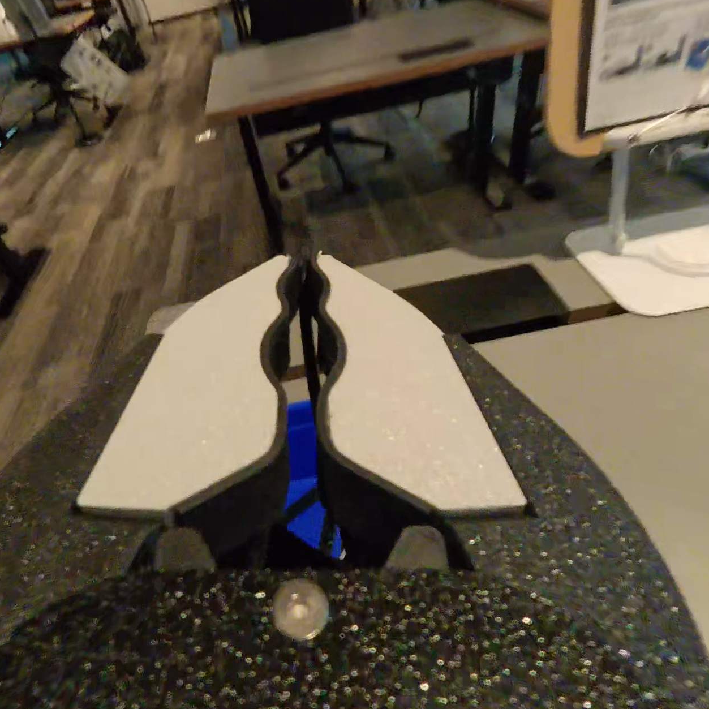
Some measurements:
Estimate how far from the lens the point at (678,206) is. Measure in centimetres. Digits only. 65.3
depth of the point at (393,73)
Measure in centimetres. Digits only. 141.1
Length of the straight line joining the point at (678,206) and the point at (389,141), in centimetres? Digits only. 227.4
